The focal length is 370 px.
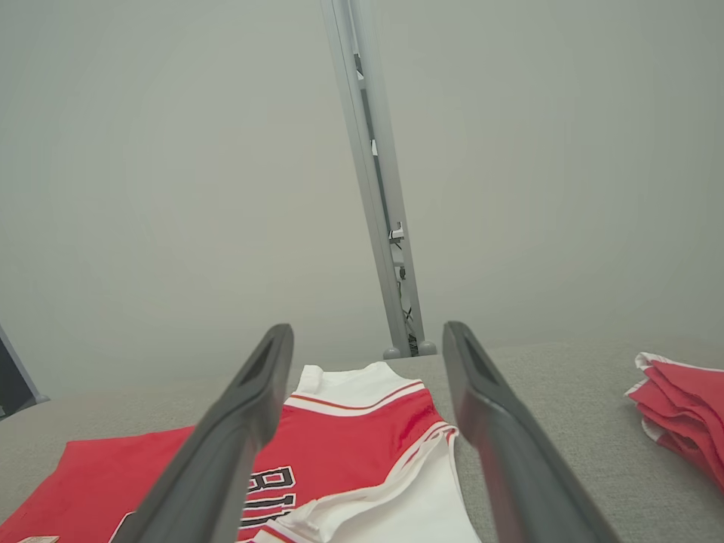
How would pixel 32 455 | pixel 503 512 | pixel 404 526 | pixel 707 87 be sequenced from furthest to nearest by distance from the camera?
1. pixel 707 87
2. pixel 32 455
3. pixel 404 526
4. pixel 503 512

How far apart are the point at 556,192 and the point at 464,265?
0.20m

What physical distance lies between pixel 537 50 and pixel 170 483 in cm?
73.9

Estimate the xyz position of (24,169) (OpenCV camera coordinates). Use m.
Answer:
(-0.667, -0.203, 0.733)

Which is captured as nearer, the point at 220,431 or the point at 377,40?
the point at 220,431

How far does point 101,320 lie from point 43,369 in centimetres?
22.0

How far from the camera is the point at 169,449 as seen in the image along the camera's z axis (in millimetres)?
366

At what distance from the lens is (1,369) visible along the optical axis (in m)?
1.21

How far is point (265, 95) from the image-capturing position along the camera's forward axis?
2.243 feet

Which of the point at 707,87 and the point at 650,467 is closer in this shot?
the point at 650,467

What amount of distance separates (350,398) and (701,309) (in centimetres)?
68.7

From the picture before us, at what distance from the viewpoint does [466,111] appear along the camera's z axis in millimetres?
649

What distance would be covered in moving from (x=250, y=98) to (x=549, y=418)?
0.68 metres

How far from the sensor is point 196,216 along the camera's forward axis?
743 mm

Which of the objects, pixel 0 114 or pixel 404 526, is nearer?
pixel 404 526

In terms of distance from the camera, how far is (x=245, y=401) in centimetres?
8.1

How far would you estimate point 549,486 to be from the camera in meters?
0.06

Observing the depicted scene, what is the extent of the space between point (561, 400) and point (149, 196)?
770 millimetres

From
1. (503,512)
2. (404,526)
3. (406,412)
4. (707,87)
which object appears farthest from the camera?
(707,87)

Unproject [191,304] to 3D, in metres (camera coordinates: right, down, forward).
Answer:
(-0.364, 0.070, 0.788)

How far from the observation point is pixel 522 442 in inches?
2.70

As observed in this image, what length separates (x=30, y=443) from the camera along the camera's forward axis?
47.1 cm

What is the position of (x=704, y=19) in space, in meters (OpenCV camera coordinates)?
(0.513, -0.378, 0.552)
